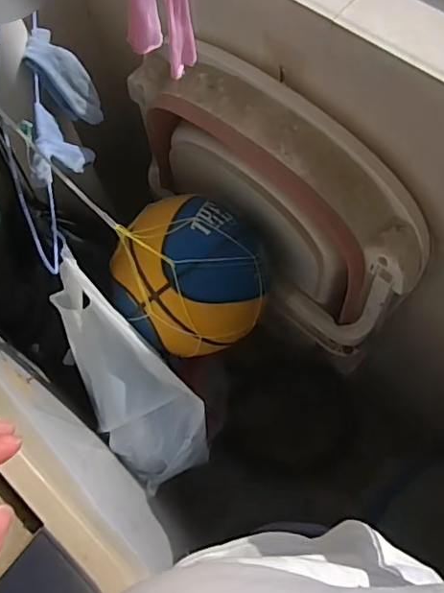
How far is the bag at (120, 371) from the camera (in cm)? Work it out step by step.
Endpoints: (52, 294), (200, 465)
Physical size ≈ 30.3 cm
Apparent size = √((200 - 52)² + (465 - 294)²) = 226 px
Focal length ≈ 540 px
Depth = focal length × physical size / apparent size = 540 × 30.3 / 226 = 72.4 cm
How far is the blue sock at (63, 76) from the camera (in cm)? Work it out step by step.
Endpoints: (31, 31), (100, 123)
Physical size ≈ 14.1 cm
Apparent size = √((100 - 31)² + (123 - 31)²) = 115 px
Depth = focal length × physical size / apparent size = 540 × 14.1 / 115 = 66.2 cm
